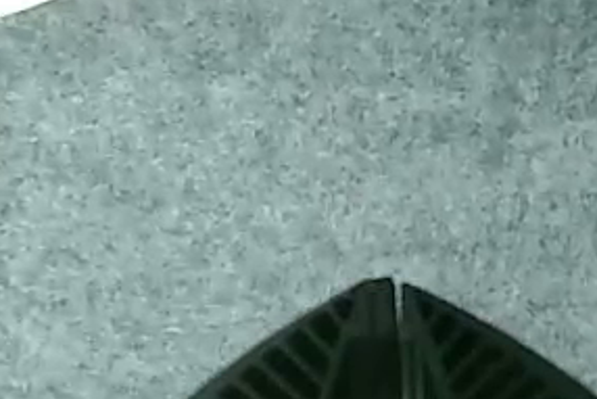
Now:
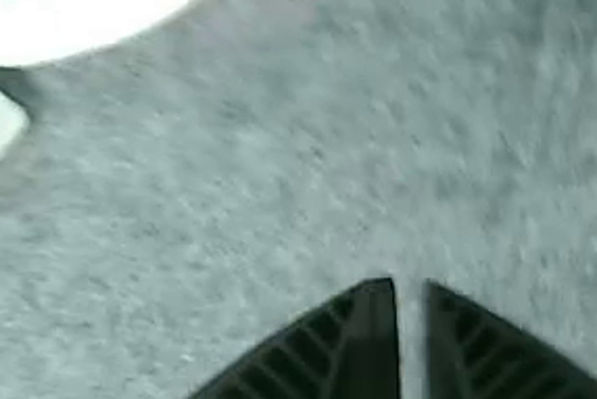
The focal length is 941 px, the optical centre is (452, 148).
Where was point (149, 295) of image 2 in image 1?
[128, 266]
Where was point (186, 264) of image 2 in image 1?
[166, 230]
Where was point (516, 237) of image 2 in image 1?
[522, 179]
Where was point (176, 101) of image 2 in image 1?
[140, 54]
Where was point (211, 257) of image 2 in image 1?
[192, 221]
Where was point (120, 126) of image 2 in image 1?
[80, 86]
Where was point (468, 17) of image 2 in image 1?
out of view
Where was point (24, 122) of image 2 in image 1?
out of view
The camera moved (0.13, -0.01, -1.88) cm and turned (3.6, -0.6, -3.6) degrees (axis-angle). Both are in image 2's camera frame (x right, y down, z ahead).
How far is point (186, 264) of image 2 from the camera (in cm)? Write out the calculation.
In image 1: (166, 230)
Lens distortion: small
Corrected for the turn = (166, 230) rotated by (-3.6, 0.6, 3.6) degrees = (168, 272)
Parallax in x = 168 - 186 = -18 px
Pixels from centre = 168 - 452 = -284 px
Depth = (focal length * move right - pixels from centre * move ahead) / parallax = (941 * 0.13 - (-284) * (-1.88)) / (-18) = (122.33 - 533.92) / (-18) = -411.59 / (-18) = 22.9 cm
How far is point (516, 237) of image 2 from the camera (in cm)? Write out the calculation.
In image 1: (522, 179)
Lens distortion: small
Corrected for the turn = (522, 179) rotated by (-3.6, 0.6, 3.6) degrees = (528, 243)
Parallax in x = 528 - 516 = 12 px
Pixels from centre = 528 - 452 = 76 px
Depth = (focal length * move right - pixels from centre * move ahead) / parallax = (941 * 0.13 - 76 * (-1.88)) / 12 = (122.33 - (-142.88)) / 12 = 265.21 / 12 = 22.1 cm
